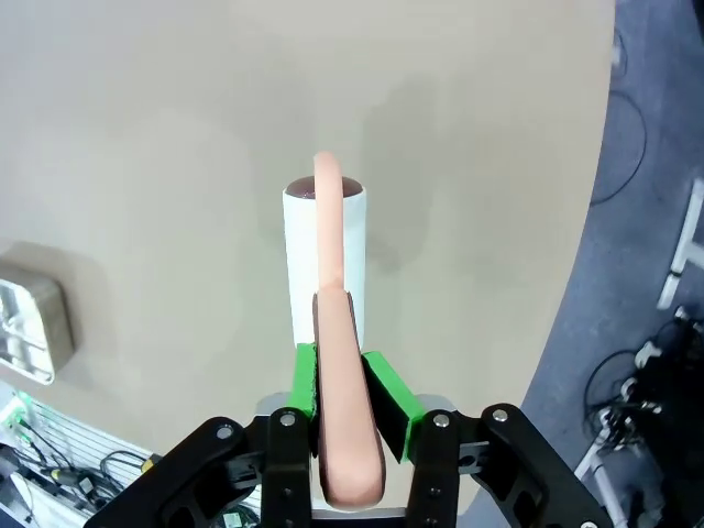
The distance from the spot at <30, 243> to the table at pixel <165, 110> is 26 centimetres.
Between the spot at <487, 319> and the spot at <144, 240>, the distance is 33 centimetres.
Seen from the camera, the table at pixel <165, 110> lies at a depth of 30 centimetres.
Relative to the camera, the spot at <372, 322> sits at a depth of 35 centimetres.
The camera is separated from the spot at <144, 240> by 35 centimetres.
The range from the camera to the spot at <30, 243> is 37 centimetres.
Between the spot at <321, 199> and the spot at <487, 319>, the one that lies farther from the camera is the spot at <487, 319>.
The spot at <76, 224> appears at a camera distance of 35 centimetres.
